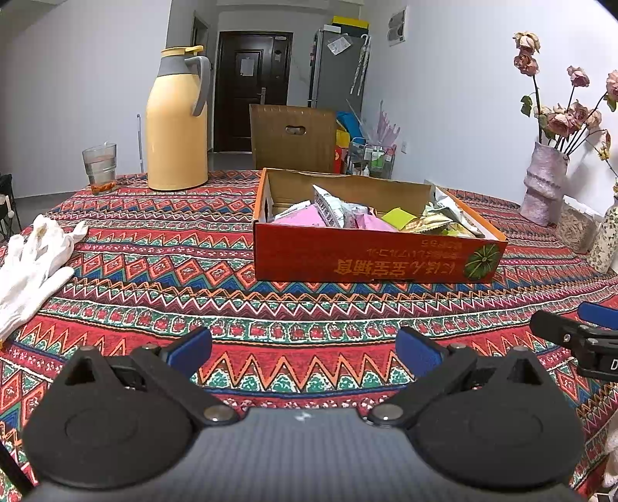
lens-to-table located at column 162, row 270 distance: 30.7 centimetres
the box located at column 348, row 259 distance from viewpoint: 30.5 centimetres
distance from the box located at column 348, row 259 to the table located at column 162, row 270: 21.1 centimetres
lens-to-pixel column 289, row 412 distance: 6.0 centimetres
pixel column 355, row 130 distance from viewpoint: 255.1 centimetres
